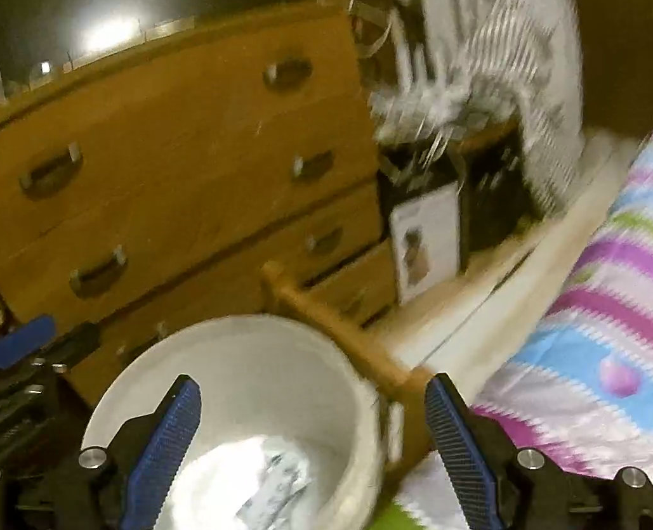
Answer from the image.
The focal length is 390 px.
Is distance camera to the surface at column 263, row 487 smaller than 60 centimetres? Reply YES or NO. YES.
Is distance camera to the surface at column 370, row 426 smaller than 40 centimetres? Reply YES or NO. YES.
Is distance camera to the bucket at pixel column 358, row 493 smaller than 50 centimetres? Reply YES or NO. YES.
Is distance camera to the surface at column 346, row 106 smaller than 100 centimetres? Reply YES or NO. YES.
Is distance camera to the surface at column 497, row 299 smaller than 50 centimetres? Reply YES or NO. NO.
